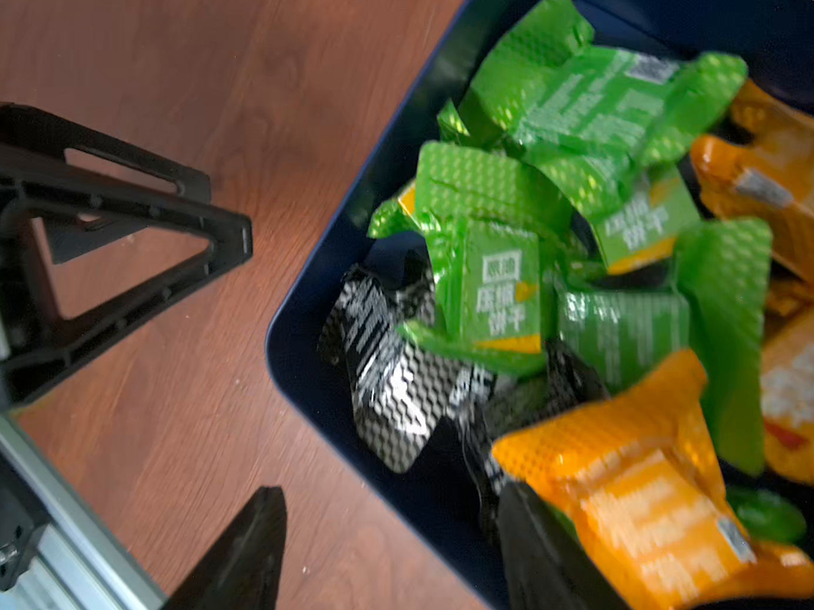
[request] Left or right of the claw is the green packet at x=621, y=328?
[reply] right
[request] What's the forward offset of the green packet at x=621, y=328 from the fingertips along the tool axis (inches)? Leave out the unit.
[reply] 2.0
